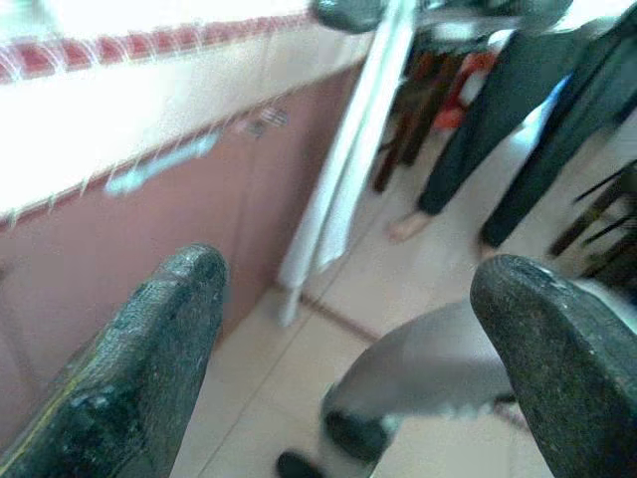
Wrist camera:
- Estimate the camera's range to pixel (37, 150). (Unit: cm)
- It's about 20.2 cm away.
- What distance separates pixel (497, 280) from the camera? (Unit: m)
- Looks like 0.093 m.
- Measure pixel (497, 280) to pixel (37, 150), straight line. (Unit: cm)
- roughly 22.1 cm
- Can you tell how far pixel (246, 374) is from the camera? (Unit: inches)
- About 35.2 in.
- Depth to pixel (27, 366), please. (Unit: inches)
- 14.1 in from the camera.
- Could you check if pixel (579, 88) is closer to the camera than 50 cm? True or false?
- False.
